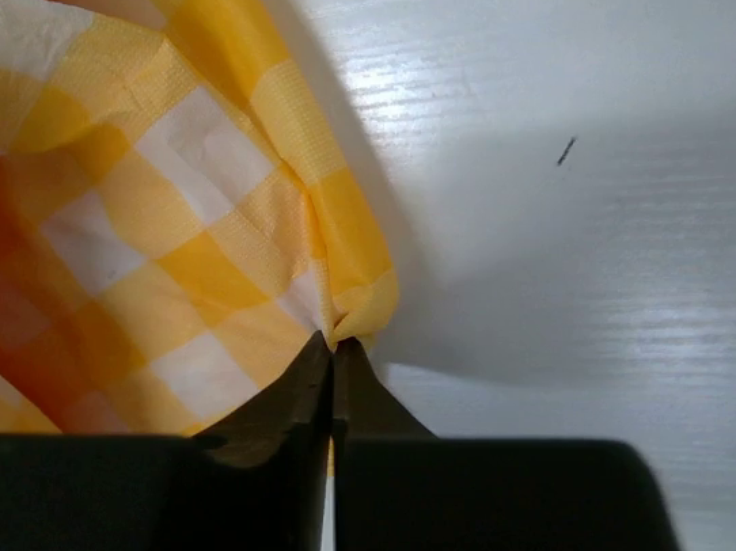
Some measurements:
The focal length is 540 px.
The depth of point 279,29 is 0.12 m.
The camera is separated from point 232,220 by 0.13 m.
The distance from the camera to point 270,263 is 0.13 m.
